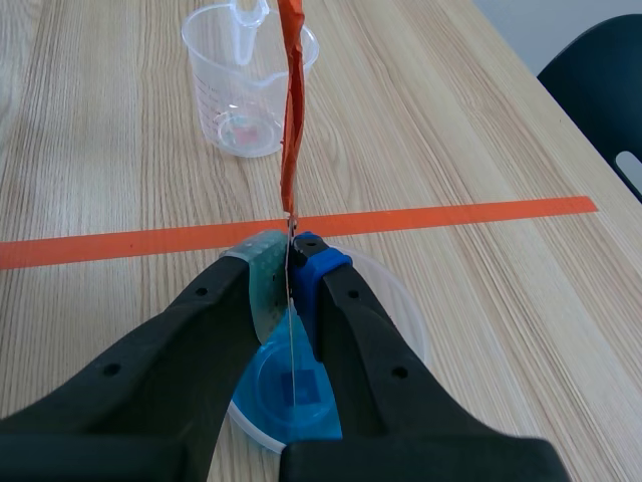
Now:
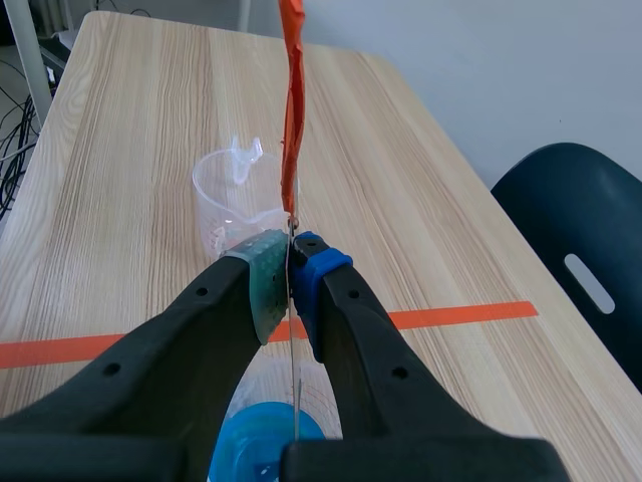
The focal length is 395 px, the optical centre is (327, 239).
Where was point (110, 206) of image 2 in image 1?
[90, 91]
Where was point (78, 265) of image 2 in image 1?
[56, 157]
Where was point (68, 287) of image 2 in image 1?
[46, 182]
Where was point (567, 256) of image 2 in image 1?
[620, 154]
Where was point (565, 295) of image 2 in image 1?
[627, 190]
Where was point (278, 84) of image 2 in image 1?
out of view
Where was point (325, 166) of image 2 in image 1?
[343, 47]
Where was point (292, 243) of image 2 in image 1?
on the gripper
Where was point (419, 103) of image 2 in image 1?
out of view
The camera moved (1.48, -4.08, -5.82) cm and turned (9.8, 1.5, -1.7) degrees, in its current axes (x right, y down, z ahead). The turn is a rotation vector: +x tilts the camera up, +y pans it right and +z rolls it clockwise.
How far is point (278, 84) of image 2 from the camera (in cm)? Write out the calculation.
Same point in image 1: out of view, so can't triangulate
Estimated depth ≈ 67.0 cm
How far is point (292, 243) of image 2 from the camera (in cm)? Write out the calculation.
Same point in image 1: it moves with the camera, so can't triangulate
Estimated depth ≈ 11.9 cm
